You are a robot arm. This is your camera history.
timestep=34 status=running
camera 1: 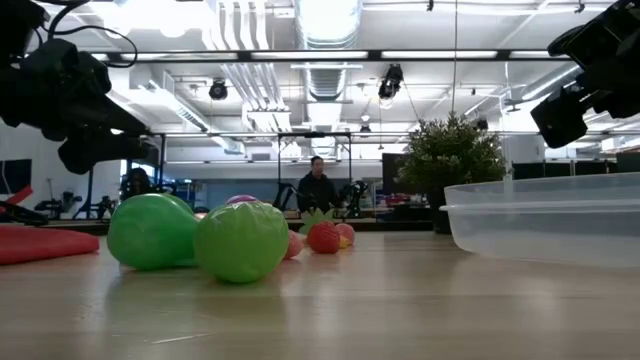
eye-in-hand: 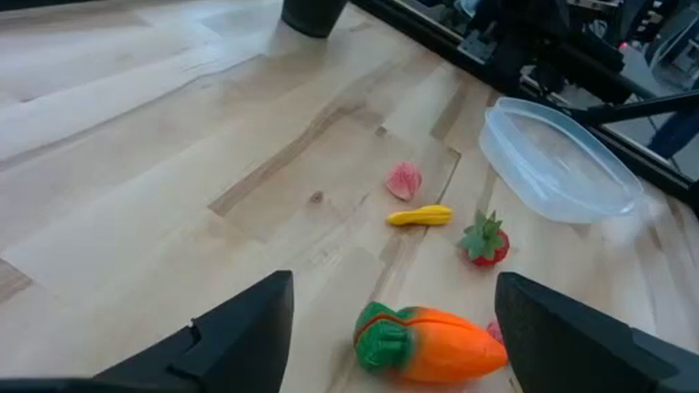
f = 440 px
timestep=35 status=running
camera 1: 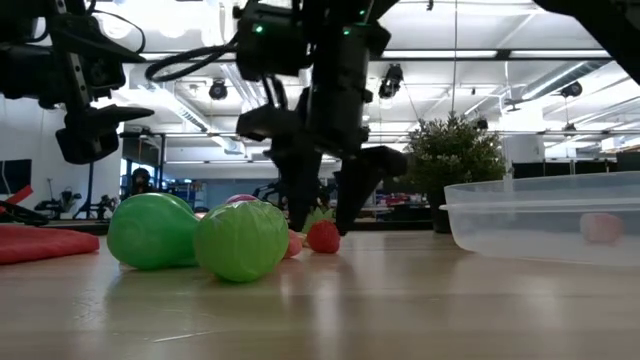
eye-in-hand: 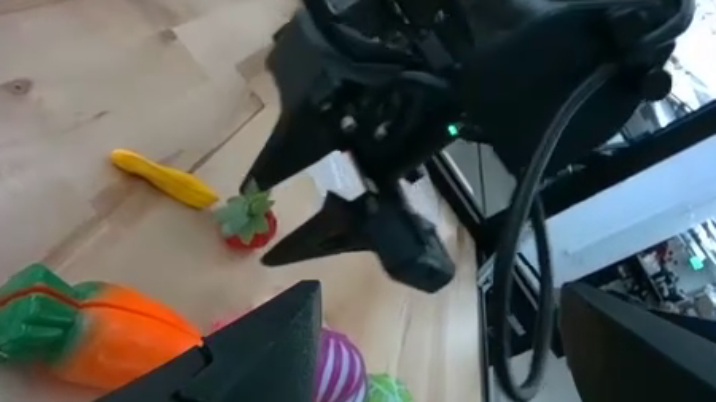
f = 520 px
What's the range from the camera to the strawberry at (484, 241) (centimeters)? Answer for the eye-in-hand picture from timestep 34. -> 33.1
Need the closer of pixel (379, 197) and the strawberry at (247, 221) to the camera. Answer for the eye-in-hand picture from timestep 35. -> pixel (379, 197)
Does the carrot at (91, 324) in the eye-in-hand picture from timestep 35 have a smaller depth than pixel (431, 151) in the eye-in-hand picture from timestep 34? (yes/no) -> Yes
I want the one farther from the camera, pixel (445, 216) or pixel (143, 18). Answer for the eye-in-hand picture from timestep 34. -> pixel (143, 18)
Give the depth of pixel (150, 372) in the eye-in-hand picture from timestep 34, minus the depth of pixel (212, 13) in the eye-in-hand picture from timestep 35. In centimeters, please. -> -40.2
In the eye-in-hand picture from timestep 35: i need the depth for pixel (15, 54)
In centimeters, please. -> 27.5
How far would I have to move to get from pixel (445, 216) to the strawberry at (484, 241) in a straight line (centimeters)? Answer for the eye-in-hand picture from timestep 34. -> 4.4
